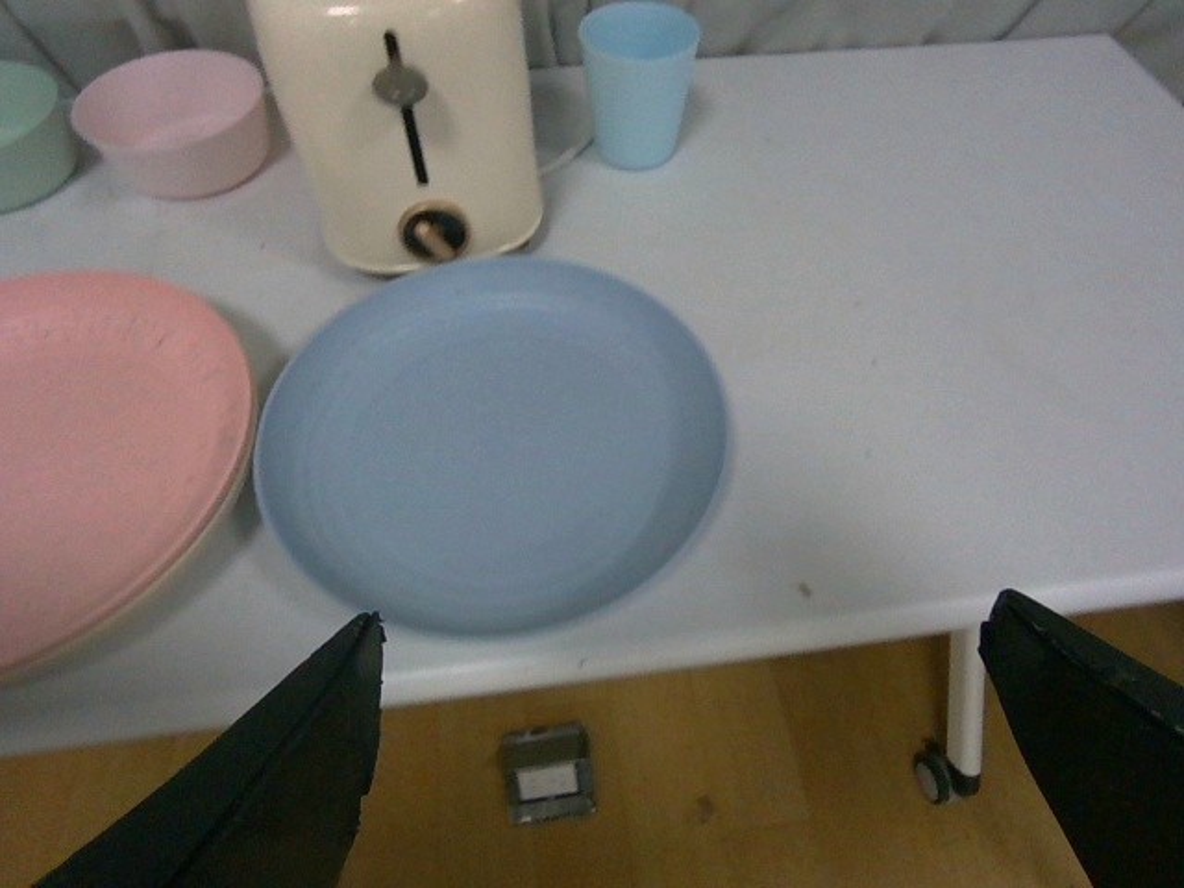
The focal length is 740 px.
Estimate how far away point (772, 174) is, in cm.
51.3
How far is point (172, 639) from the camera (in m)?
0.321
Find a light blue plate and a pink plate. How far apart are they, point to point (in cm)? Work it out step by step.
Light blue plate: at (491, 448), depth ≈ 36.9 cm
Pink plate: at (124, 374), depth ≈ 38.9 cm
Difference in the image plane ≈ 20.2 cm
Depth difference = 38.9 − 36.9 = 2.0 cm
Distance = √(difference in the image plane² + depth difference²) = √(20.2² + 2.0²) = 20.3 cm
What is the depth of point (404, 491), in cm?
35.6
